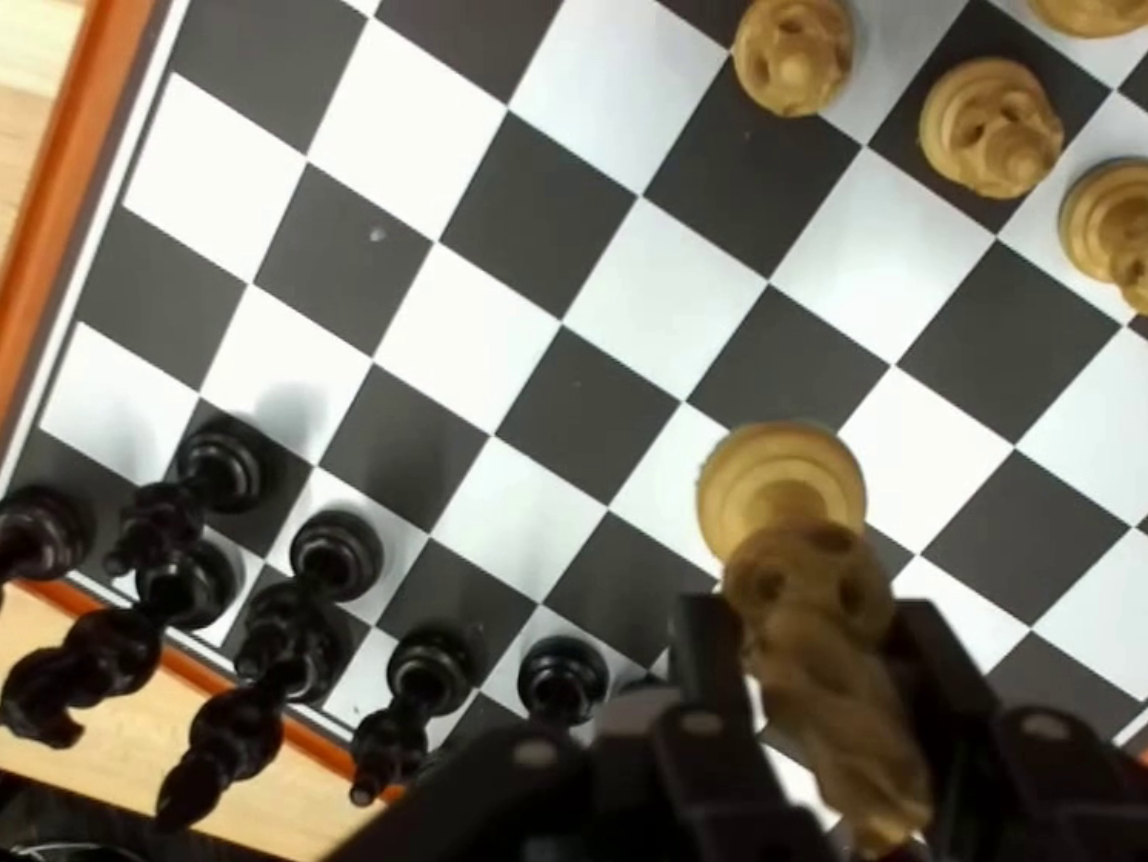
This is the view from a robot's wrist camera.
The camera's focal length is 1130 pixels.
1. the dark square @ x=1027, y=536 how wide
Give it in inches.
about 1.5 inches
